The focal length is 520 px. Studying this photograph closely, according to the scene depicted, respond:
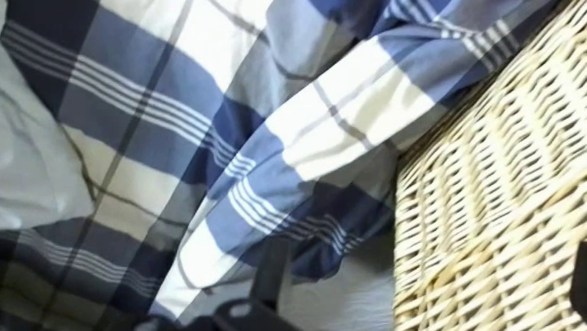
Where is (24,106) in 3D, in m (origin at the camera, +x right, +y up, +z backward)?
(-0.302, 0.065, -0.622)

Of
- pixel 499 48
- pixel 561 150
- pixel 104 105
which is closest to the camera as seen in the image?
pixel 561 150

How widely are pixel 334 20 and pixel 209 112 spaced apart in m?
0.192

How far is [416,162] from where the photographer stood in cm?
60.2

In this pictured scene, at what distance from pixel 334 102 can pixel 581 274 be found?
39.7cm

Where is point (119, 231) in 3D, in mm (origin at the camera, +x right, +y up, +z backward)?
(-244, -94, -753)

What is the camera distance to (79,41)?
579 millimetres

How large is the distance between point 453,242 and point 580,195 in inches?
5.22

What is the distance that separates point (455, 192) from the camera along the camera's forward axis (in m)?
0.510

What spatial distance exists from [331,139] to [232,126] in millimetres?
125

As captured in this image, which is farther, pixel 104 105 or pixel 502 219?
pixel 104 105

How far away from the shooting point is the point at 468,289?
0.431m

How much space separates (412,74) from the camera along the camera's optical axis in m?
0.508

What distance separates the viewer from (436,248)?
0.499 metres

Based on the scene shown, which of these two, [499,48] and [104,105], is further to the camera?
[104,105]

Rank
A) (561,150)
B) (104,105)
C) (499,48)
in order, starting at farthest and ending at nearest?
1. (104,105)
2. (499,48)
3. (561,150)

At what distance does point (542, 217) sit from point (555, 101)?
4.27 inches

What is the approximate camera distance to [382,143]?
58.2 centimetres

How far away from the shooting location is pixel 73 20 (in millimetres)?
567

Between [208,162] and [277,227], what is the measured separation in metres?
0.122

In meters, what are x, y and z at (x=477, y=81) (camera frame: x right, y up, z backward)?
(0.191, 0.087, -0.538)

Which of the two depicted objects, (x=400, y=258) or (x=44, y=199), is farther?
(x=44, y=199)

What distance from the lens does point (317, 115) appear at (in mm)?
544
